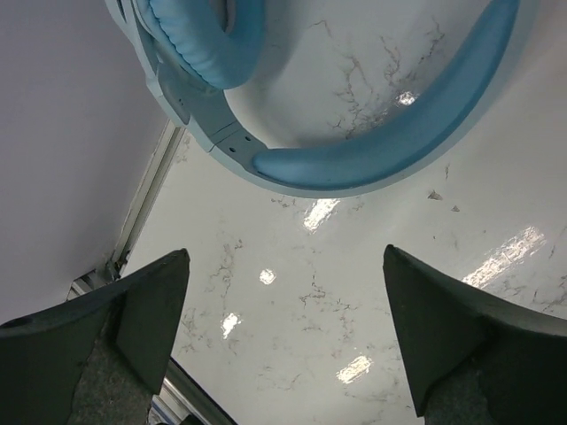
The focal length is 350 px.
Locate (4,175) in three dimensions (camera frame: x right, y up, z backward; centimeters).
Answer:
(-19.9, 2.7, -24.0)

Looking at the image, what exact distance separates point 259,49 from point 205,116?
0.181 ft

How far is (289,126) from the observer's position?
24.1cm

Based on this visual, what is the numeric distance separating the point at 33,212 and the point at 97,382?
27.2 cm

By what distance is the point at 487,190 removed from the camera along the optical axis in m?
0.200

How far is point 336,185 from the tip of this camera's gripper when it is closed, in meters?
0.063

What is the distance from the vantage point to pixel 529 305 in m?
0.210

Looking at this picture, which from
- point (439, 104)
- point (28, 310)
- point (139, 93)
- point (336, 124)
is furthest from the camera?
point (28, 310)

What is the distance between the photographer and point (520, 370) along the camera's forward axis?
0.203 ft

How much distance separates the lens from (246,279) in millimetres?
304

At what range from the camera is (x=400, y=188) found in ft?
0.728

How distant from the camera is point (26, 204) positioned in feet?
0.900

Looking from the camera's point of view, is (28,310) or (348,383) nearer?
(348,383)

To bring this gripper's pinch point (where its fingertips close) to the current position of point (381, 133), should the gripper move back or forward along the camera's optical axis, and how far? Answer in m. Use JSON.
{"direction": "forward", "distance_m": 0.032}

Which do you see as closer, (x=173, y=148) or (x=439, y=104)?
(x=439, y=104)

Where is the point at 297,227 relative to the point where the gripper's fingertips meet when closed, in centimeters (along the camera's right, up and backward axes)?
(0.8, 0.9, -11.5)

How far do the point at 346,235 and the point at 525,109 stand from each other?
0.423ft

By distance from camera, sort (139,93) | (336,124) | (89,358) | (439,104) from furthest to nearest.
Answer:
(139,93) > (336,124) > (439,104) > (89,358)

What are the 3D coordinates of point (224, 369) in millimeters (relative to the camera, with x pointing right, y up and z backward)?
(-66, -162, -358)

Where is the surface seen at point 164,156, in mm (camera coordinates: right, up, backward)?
(-109, 50, -304)

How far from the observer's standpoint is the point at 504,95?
0.183 m

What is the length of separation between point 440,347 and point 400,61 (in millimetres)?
164

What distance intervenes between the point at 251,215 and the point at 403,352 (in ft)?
0.581

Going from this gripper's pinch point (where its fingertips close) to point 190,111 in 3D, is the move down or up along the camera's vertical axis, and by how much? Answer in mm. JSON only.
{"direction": "up", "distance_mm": 76}

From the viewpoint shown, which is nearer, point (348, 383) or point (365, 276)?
point (365, 276)

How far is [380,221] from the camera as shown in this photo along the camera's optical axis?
0.769ft

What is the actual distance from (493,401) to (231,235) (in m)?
0.244
